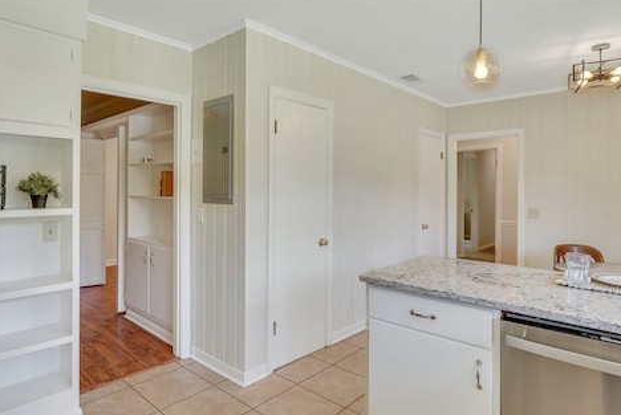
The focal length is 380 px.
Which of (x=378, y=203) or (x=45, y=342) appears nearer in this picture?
(x=45, y=342)

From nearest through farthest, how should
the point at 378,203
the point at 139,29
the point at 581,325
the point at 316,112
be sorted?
the point at 581,325
the point at 139,29
the point at 316,112
the point at 378,203

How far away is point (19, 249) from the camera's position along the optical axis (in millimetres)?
2179

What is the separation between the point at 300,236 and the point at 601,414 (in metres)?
2.01

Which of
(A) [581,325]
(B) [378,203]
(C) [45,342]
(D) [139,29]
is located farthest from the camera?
(B) [378,203]

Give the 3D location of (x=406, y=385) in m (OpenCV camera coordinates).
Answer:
(0.44, 0.82, 1.83)

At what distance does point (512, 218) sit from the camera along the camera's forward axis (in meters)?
6.38

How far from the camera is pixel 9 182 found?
6.93ft

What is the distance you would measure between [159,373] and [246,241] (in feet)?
3.97

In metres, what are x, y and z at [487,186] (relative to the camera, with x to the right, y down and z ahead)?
(3.73, -0.47, 8.20)

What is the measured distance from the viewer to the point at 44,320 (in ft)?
7.54

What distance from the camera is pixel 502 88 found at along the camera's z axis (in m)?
4.37

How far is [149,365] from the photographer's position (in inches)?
115

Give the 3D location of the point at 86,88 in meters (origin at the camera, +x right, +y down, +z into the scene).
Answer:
(-1.49, -0.80, 2.41)

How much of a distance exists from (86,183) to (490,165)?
7.45 meters

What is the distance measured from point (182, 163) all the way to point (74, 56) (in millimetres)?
1077

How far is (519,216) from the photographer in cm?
464

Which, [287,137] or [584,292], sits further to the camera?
[287,137]

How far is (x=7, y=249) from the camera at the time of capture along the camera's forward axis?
214cm

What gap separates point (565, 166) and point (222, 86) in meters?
3.86

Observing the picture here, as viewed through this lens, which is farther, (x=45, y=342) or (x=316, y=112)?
(x=316, y=112)

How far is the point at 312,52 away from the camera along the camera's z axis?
3.07 metres

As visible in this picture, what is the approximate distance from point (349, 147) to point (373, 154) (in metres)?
0.41
